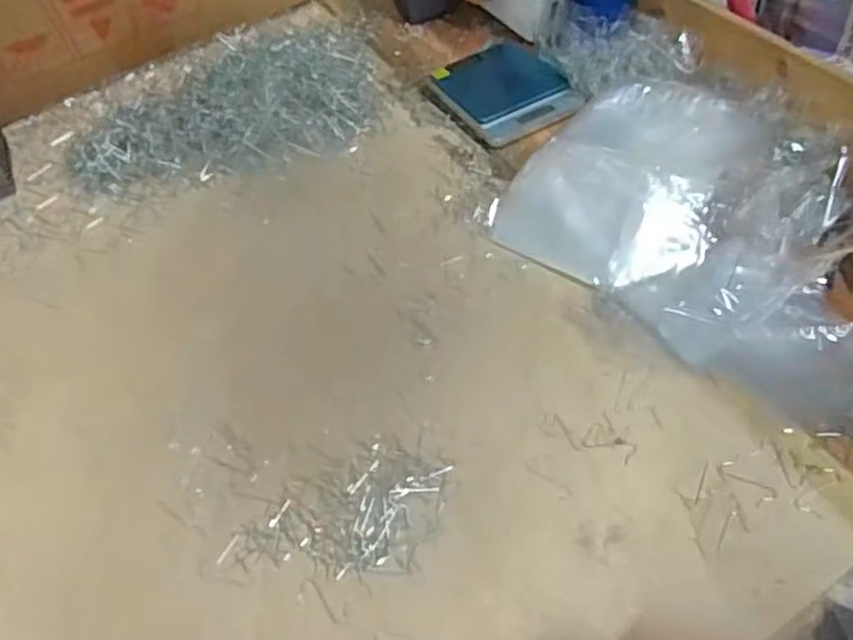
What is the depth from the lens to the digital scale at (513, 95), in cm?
70.9
